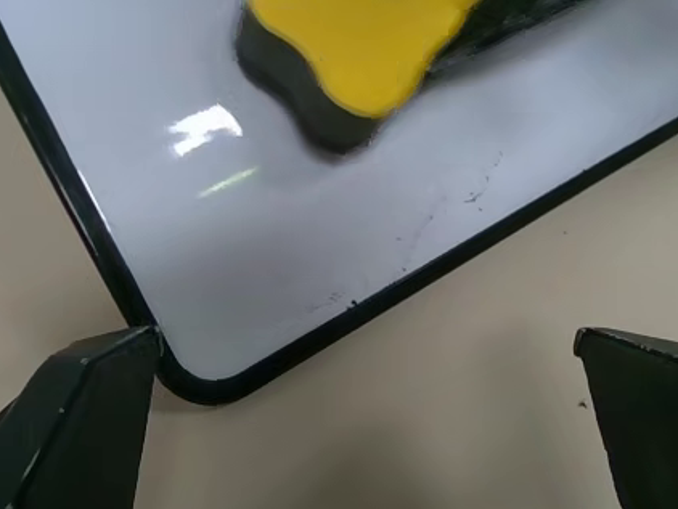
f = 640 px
Q1. distance from the spot at x=600, y=382 to the spot at x=420, y=297? In inches, please. Round it.
A1. Straight-line distance, the spot at x=600, y=382 to the spot at x=420, y=297: 2 inches.

Q2. distance from the spot at x=396, y=374 to the spot at x=7, y=484? In inches, please. Round it.
A2. Straight-line distance, the spot at x=396, y=374 to the spot at x=7, y=484: 4 inches.

Q3. distance from the spot at x=318, y=434 to the spot at x=187, y=66? In inches, please. Round it.
A3. Straight-line distance, the spot at x=318, y=434 to the spot at x=187, y=66: 3 inches.

Q4. Check whether the spot at x=309, y=318 lies at a greater depth than the spot at x=7, y=484.
A4. yes

